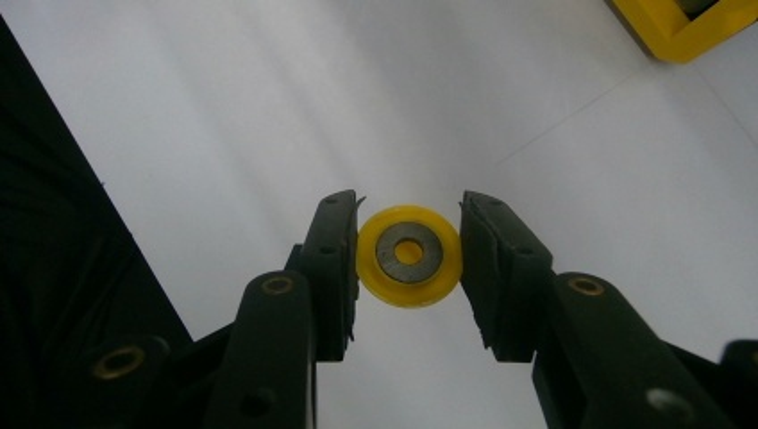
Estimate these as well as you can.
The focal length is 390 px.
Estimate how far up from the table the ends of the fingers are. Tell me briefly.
The fingertips are 12.0 cm off the table.
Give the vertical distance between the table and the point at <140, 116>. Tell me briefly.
The point at <140, 116> is 0.0 cm above the table.
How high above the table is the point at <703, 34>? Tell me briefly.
Measured up from the table, the point at <703, 34> is at 4.1 cm.
